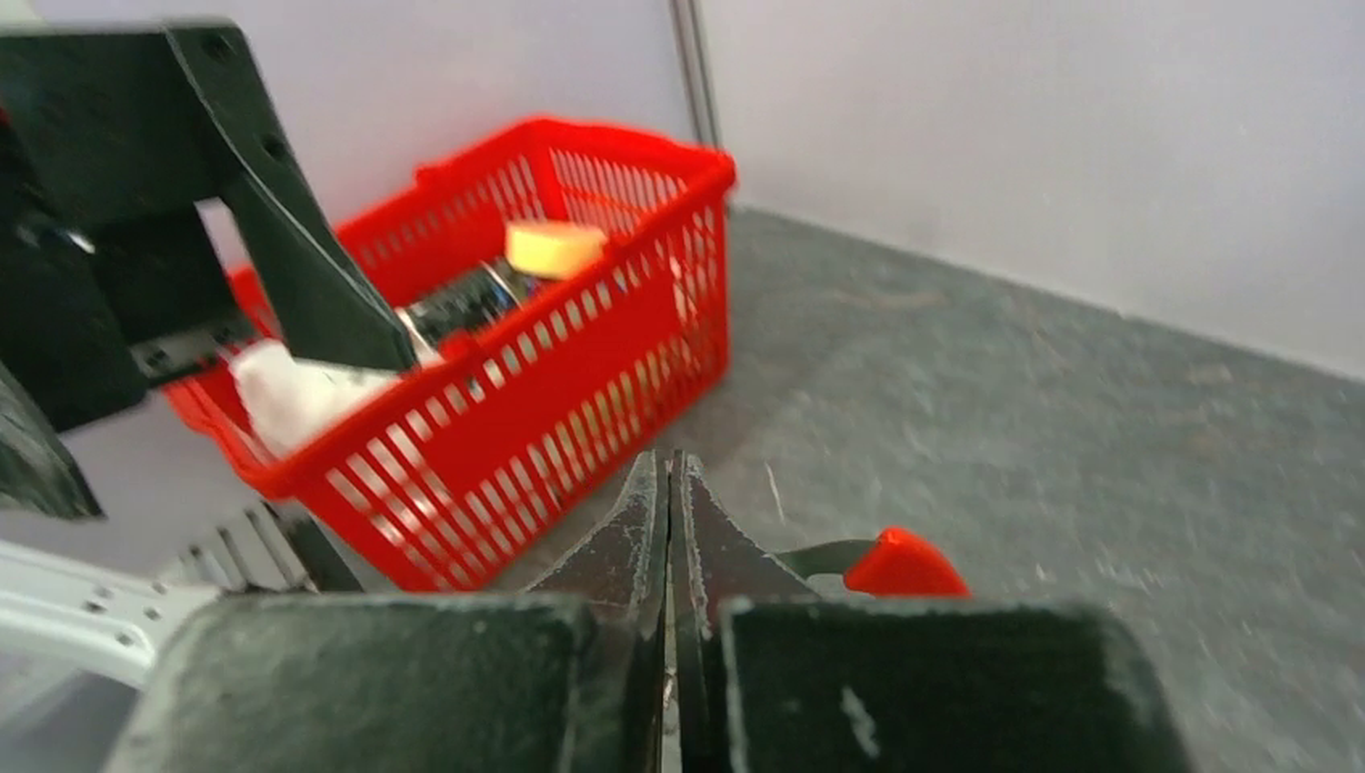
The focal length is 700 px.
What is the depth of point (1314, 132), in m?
0.534
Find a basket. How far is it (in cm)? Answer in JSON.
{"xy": [443, 475], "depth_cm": 51.2}
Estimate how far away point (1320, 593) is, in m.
0.471
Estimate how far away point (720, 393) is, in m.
0.735
